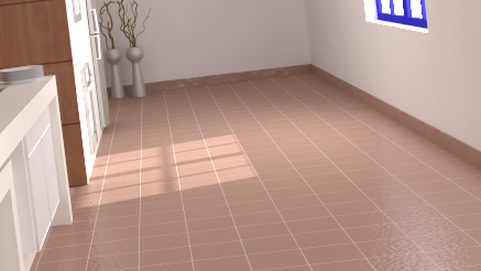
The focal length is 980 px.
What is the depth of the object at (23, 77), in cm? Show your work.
Edges: (0, 77), (42, 76)
Real size: about 22.1 cm
Size in pixels = sqrt((42 - 0)^2 + (77 - 76)^2) = 42 px
Depth = focal length * real size / size in pixels = 980 * 22.1 / 42 = 515.7 cm
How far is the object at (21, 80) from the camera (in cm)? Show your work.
Edges: (0, 77), (43, 77)
Real size: about 22.6 cm
Size in pixels = 43 - 0 = 43 px
Depth = focal length * real size / size in pixels = 980 * 22.6 / 43 = 515.1 cm
